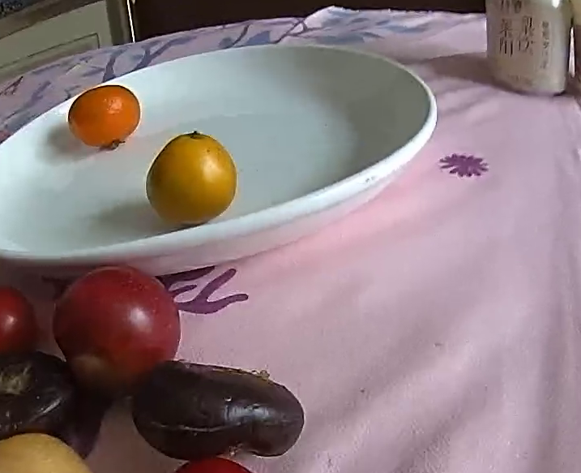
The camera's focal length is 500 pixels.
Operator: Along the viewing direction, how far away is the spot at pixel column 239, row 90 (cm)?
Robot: 34.0 centimetres
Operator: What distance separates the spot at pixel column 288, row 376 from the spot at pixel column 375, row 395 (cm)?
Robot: 2.8 centimetres
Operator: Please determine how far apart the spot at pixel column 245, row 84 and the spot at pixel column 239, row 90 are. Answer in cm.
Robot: 0.7 centimetres
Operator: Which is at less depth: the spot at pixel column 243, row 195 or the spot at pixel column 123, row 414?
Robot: The spot at pixel column 123, row 414
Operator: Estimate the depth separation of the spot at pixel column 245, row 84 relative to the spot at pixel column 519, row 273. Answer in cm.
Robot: 16.3 centimetres
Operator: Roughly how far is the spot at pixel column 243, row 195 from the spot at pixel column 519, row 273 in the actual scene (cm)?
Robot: 12.5 centimetres
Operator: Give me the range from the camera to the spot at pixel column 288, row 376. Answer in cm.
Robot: 15.2 centimetres
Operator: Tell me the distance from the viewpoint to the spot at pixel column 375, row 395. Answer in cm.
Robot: 14.3 centimetres
